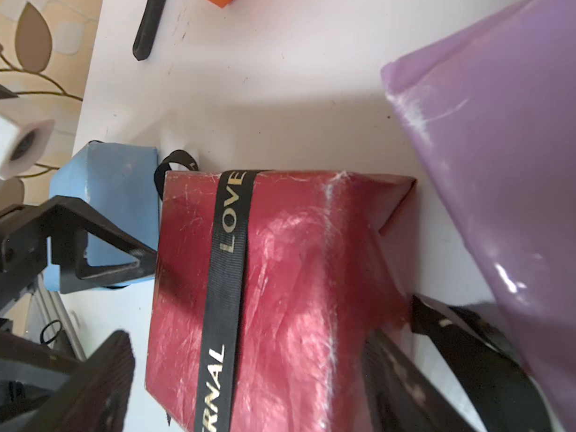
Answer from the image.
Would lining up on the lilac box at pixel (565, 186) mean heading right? yes
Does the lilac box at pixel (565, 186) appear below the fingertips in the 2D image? no
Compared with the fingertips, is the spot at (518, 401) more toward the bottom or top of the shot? bottom
